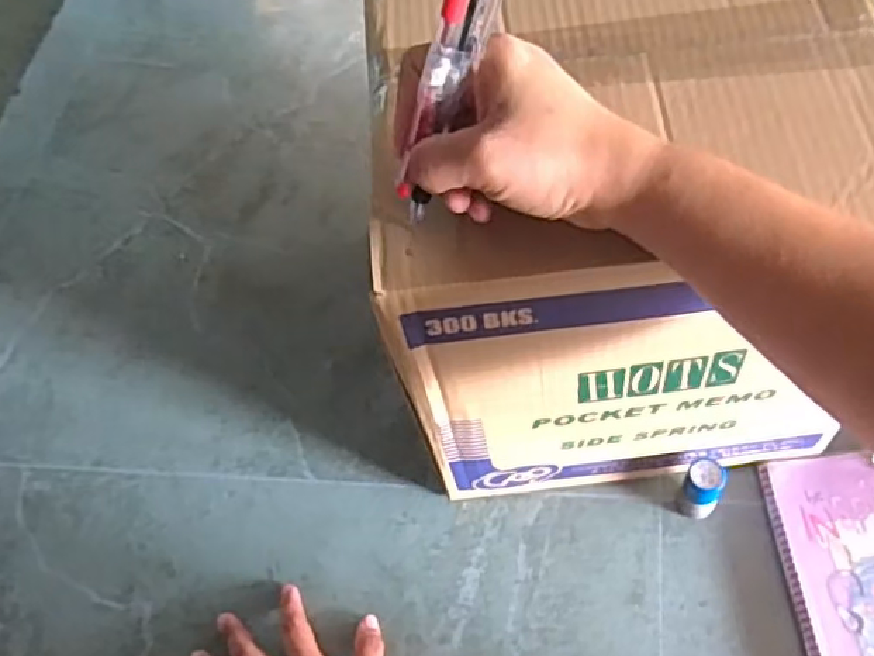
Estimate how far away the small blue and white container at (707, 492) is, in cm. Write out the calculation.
Endpoints: (703, 458), (703, 519)
Physical size: about 4.7 cm
Size in the image = 519 - 458 = 61 px
Focal length: about 790 px
Distance from the camera = focal length * physical size / size in the image = 790 * 4.7 / 61 = 60.9 cm
